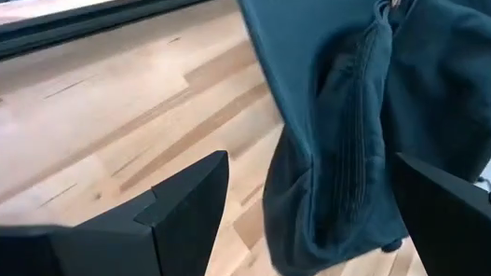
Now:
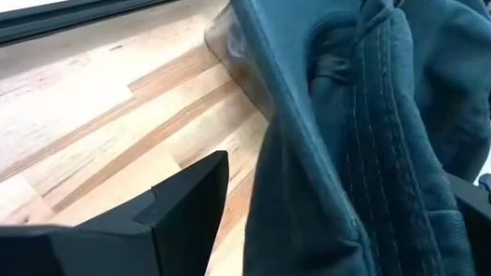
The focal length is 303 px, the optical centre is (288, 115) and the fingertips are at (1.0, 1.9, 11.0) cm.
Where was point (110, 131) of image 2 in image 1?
[168, 118]
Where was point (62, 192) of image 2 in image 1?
[128, 173]
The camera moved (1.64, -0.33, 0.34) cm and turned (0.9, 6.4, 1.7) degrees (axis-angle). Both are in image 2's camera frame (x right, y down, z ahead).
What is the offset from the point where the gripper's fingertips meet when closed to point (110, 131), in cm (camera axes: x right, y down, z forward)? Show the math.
Match in image 1: (168, 118)
Lens distortion: small, but there's too little parallax to triangulate reliably
Estimated depth ≈ 29.3 cm
Right of the camera ≈ -17.4 cm
Down from the camera ≈ 1.5 cm
From the fingertips = (right, down, depth) − fingertips = (-17.4, 1.5, 29.3) − (1.0, 1.9, 11.0) = (-18.4, -0.4, 18.3) cm
Between the fingers? no
